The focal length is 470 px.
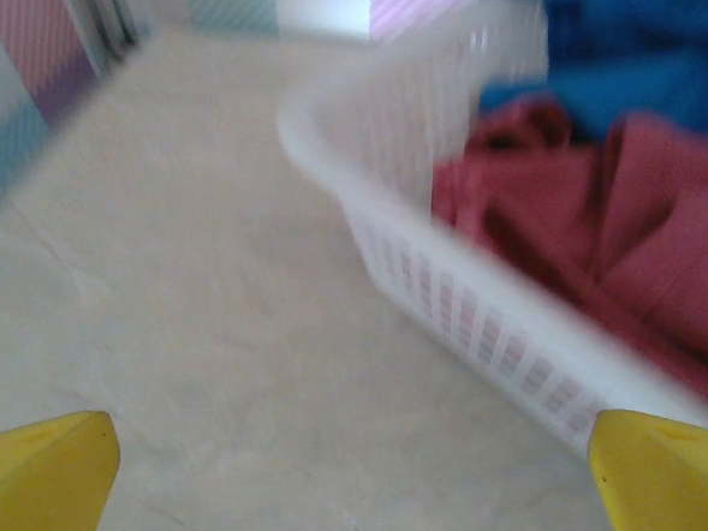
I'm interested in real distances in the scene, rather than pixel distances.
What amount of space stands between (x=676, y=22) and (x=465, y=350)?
201 mm

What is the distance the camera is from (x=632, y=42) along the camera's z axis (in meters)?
0.256

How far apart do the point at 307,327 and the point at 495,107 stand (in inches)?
6.10

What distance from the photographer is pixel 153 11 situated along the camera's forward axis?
1.462ft

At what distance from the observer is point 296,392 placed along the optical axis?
22.2cm

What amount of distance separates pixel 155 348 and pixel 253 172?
136 mm

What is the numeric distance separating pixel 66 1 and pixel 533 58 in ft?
1.312

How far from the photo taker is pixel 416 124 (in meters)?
0.239

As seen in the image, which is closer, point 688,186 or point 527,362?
point 527,362

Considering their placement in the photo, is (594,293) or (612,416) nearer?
(612,416)

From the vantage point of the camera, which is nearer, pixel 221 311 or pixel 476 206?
pixel 476 206

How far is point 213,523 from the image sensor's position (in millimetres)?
187

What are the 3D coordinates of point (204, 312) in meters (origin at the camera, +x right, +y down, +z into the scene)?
(-0.078, 0.025, 0.247)

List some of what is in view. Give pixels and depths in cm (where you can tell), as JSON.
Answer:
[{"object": "basket", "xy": [476, 317]}, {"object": "blue cloth", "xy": [644, 66], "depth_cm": 23.9}, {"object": "red cloth", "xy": [656, 234], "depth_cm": 18.4}]

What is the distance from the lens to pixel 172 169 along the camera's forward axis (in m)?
0.315

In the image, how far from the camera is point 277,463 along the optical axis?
0.202 metres

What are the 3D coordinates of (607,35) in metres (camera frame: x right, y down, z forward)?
(0.144, -0.131, 0.265)

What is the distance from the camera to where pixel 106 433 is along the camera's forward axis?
9.0cm
